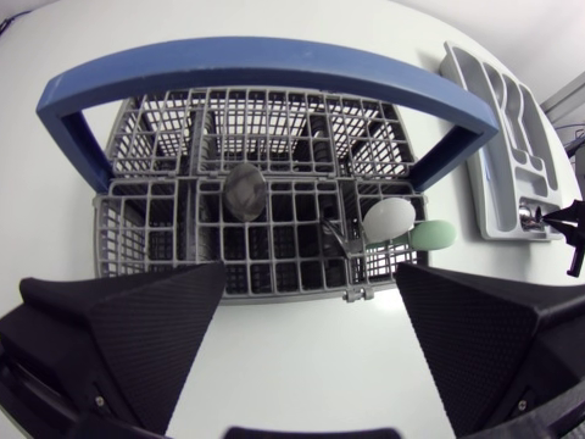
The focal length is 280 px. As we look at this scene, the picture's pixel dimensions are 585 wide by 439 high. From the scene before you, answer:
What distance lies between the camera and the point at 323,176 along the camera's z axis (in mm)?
174

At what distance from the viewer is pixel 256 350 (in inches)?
9.86

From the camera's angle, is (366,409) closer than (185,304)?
No

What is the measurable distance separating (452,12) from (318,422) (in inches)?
34.54

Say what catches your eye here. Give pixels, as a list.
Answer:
- cutlery basket (141,232)

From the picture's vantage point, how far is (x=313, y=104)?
7.82 inches

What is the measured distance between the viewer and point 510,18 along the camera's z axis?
17.02 inches

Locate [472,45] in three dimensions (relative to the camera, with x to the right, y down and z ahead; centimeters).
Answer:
(45.8, -44.1, 49.3)

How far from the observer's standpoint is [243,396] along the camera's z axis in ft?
0.770

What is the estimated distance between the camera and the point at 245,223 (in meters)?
0.156

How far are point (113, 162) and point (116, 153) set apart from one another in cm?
1.2

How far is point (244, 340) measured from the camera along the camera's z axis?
25.1 centimetres

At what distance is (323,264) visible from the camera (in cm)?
16.2

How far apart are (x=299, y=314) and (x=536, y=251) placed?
44.6 centimetres

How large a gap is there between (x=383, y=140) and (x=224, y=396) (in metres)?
0.277

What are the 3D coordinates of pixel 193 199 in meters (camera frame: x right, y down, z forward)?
(-0.060, -0.011, 0.159)

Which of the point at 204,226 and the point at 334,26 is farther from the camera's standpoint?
the point at 334,26

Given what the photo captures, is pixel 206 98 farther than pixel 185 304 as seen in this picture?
Yes
